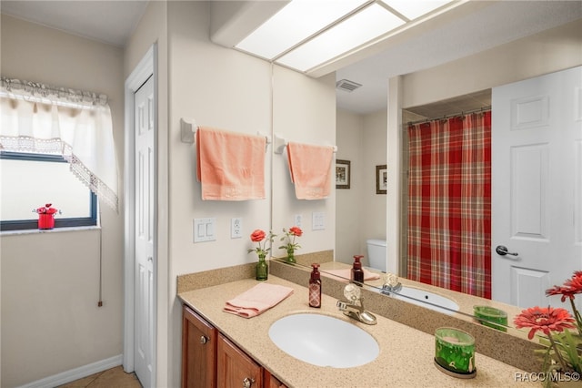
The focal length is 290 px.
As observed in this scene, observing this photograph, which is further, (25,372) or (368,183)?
(25,372)

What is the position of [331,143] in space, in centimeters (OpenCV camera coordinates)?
(21, -26, 149)

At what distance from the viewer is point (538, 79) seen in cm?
81

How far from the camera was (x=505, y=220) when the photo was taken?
0.88 metres

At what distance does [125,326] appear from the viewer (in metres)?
2.20

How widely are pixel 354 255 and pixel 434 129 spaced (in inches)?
25.7

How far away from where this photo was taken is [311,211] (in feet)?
5.57

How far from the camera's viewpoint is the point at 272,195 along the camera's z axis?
1.81m

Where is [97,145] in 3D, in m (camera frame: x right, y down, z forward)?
(-1.40, -0.35, 2.09)

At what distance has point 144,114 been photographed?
2002 mm

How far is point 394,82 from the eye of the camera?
3.84 ft

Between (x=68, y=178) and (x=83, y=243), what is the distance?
49cm

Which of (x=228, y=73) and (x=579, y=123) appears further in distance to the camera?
(x=228, y=73)

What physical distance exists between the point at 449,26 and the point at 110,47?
7.68 ft

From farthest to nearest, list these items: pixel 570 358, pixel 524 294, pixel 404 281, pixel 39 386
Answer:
pixel 39 386 > pixel 404 281 > pixel 524 294 > pixel 570 358

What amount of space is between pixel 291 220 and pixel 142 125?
127 centimetres

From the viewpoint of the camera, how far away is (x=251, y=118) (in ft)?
5.65

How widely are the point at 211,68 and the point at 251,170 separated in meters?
0.59

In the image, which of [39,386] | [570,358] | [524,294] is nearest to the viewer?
[570,358]

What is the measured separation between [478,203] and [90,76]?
2565 millimetres

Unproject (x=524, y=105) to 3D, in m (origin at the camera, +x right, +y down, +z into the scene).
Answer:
(0.69, -0.26, 0.85)

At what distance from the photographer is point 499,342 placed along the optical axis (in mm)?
886
